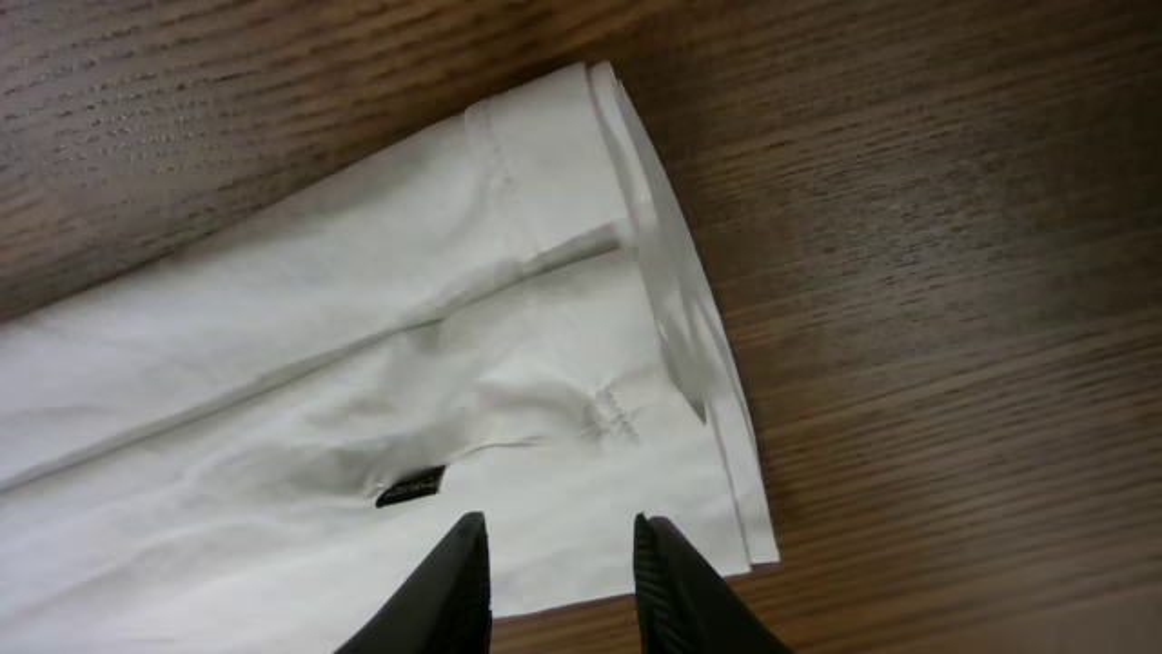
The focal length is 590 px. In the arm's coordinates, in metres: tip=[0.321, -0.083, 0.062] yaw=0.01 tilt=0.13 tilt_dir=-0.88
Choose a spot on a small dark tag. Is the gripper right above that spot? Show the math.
Small dark tag: at (422, 484)
Where the gripper would land: (555, 334)
Gap right in the picture ≈ -0.042 m
Gap up in the picture ≈ -0.054 m
Picture right, in the arm's axes = (cos(yaw), sin(yaw)) = (cos(0.01), sin(0.01)) = (1.000, 0.010)
Picture up, in the arm's axes = (-sin(yaw), cos(yaw)) = (-0.010, 1.000)
Move = gap right · picture right + gap up · picture up = -0.042 · (1.000, 0.010) + (-0.054) · (-0.010, 1.000) = (-0.041, -0.054) m
New position = tip + move = (0.321, -0.083) + (-0.041, -0.054) = (0.280, -0.137) m
Distance to move = √((-0.041)² + (-0.054)²) = 0.068 m
Lined up (within 0.02 m)? 0.068 ≥ 0.02, so no
